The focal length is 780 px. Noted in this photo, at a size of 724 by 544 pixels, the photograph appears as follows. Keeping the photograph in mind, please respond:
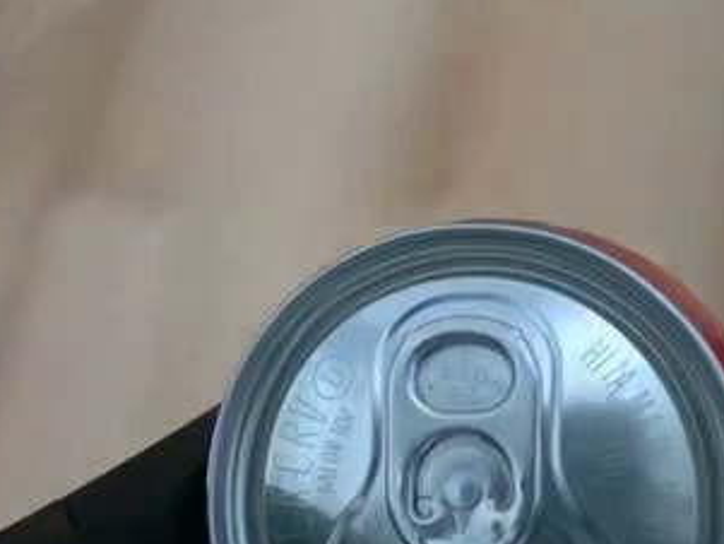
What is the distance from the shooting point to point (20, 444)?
0.26 m

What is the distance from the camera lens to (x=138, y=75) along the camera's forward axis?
0.965ft

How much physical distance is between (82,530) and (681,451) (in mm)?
57

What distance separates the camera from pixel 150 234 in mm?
280

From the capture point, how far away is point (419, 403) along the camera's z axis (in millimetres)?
81

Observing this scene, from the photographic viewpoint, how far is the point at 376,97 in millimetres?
295

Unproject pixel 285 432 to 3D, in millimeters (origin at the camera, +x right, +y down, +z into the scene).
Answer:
(-8, 17, 82)

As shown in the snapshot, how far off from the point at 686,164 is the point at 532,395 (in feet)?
0.81

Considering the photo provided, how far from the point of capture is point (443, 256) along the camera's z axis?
83 millimetres

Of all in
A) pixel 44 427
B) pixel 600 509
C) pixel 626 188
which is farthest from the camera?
pixel 626 188

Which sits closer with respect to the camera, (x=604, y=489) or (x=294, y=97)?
(x=604, y=489)

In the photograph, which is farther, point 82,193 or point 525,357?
point 82,193

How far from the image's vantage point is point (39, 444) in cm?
26.2

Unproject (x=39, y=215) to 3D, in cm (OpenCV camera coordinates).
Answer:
(-11.1, -1.9, 28.0)

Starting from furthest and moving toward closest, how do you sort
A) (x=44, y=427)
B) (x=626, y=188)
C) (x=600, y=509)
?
1. (x=626, y=188)
2. (x=44, y=427)
3. (x=600, y=509)

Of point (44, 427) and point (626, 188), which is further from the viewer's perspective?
point (626, 188)

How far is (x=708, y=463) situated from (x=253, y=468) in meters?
0.05

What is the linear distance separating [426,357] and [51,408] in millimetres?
215

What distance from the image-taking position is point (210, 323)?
0.27 meters

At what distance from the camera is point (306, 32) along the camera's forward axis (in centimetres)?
30.1

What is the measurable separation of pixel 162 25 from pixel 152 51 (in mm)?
11

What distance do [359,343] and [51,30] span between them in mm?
260

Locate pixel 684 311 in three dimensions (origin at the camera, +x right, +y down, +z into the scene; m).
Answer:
(0.033, 0.004, 0.078)
